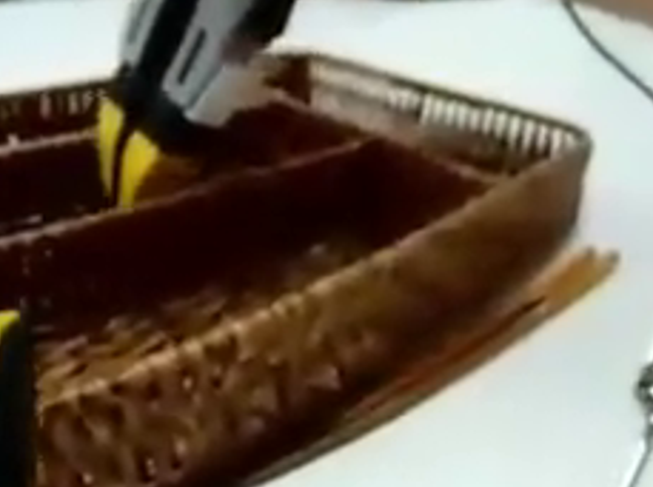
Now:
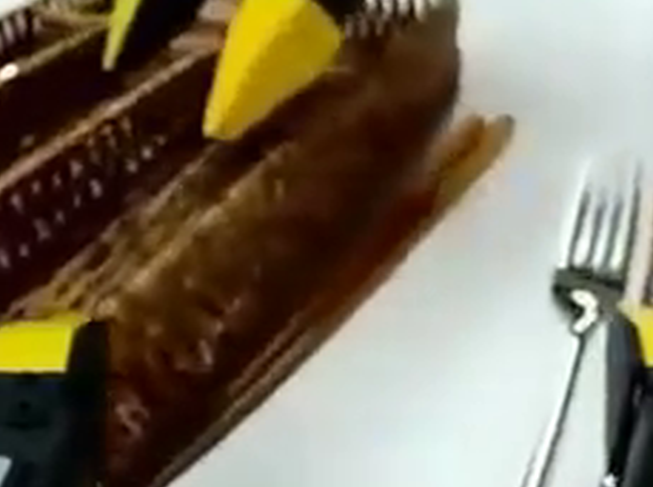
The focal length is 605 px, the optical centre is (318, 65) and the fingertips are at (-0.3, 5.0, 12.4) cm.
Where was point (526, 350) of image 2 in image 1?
[608, 430]
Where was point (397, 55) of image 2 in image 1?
[528, 180]
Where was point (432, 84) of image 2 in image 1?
[555, 209]
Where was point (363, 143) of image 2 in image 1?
[499, 240]
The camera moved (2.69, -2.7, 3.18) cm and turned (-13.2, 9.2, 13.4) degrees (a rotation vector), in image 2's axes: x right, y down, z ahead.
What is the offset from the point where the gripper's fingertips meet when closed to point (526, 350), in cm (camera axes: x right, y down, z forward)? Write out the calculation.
Match in image 1: (608, 430)
Lens distortion: too large to triangulate
Estimated depth ≈ 15.8 cm
Right of the camera ≈ 6.2 cm
Down from the camera ≈ 8.5 cm
From the fingertips = (right, down, depth) - fingertips = (6.2, 8.5, 15.8) - (-0.3, 5.0, 12.4) = (6.5, 3.5, 3.4) cm
Would the fingertips close on that exact spot? no
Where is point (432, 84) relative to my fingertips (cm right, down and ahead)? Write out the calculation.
Match in image 1: (555, 209)
Lens distortion: too large to triangulate
Estimated depth ≈ 25.8 cm
Right of the camera = (x - centre x) × depth / focal length = (432 - 318) × 25.8 / 605 = 4.9 cm
Down from the camera = (y - centre y) × depth / focal length = (84 - 65) × 25.8 / 605 = 0.8 cm
From the fingertips = (right, down, depth) - fingertips = (4.9, 0.8, 25.8) - (-0.3, 5.0, 12.4) = (5.2, -4.2, 13.4) cm
Would the fingertips close on that exact spot? no
